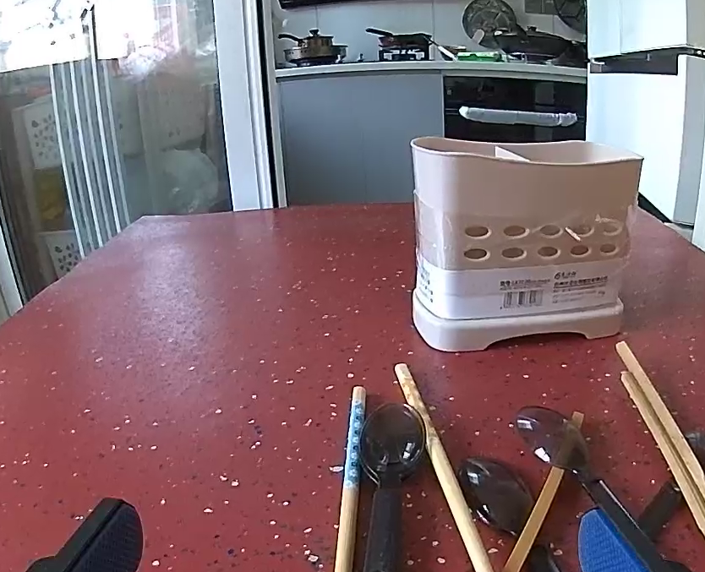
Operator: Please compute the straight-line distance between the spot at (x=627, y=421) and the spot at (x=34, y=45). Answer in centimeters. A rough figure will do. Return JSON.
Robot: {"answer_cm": 104}
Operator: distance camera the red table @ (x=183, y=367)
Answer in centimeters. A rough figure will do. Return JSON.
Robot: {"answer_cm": 34}
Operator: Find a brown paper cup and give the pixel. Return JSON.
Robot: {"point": null}
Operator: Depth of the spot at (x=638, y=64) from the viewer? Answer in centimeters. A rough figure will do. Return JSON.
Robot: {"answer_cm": 85}
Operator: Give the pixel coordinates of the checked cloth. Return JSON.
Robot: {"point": null}
